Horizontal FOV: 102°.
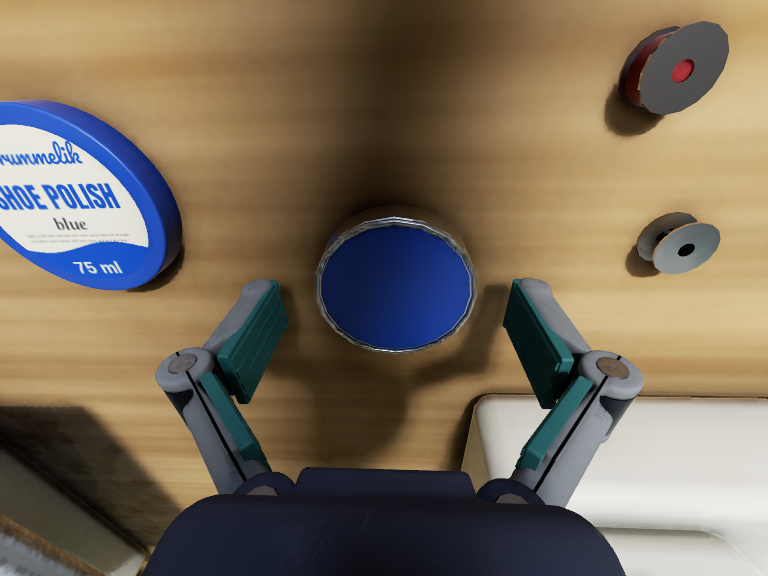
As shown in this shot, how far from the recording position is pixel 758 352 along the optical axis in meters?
0.17

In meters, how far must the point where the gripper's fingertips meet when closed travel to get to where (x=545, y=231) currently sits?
0.07

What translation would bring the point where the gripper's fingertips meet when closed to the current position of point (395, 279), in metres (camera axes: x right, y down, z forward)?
(0.001, -0.009, -0.002)

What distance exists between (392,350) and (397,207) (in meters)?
0.07

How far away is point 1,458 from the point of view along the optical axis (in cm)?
24.8

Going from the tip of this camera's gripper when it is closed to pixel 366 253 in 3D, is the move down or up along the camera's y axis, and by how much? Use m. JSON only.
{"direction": "up", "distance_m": 0.020}

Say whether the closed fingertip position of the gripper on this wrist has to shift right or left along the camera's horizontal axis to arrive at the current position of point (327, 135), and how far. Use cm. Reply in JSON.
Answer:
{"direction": "left", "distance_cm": 2.5}

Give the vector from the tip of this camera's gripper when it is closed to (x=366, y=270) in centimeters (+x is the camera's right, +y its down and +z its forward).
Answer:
(-1.1, -1.3, -0.4)

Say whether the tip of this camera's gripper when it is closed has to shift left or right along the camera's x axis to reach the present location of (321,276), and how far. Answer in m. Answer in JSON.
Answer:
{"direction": "left", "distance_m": 0.031}

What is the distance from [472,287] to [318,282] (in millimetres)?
66

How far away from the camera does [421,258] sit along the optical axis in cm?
12.8

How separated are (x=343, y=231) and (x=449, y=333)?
0.226ft

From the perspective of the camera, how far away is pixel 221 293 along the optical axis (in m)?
0.16

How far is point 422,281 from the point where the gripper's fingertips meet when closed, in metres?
0.01

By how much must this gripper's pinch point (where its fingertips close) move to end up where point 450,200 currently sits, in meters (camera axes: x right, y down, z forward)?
(0.024, -0.042, -0.006)

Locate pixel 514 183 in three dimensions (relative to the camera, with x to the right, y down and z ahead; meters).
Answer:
(0.052, -0.042, 0.126)

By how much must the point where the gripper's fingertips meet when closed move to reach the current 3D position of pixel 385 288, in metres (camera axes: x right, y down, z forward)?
(-0.003, -0.006, 0.001)

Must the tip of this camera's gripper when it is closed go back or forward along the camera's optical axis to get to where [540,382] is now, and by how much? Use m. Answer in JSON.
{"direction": "back", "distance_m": 0.033}

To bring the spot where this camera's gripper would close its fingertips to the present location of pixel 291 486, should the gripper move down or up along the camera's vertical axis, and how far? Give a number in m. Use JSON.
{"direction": "down", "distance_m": 0.035}

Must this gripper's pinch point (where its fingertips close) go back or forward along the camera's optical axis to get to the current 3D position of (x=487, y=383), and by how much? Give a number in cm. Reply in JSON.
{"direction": "forward", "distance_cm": 5.7}
